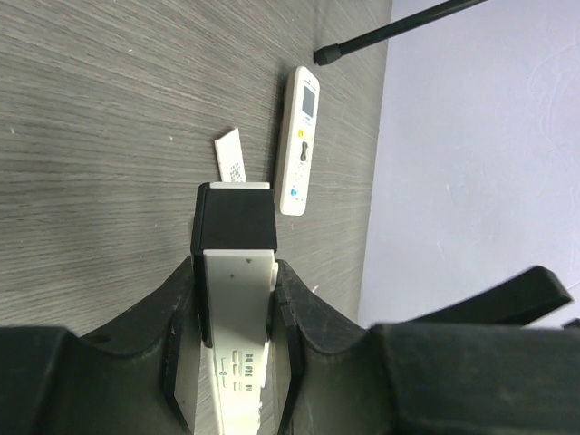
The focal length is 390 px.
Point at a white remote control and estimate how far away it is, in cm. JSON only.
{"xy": [301, 104], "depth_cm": 34.5}
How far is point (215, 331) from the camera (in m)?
0.133
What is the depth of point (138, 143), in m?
0.214
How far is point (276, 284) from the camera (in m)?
0.115
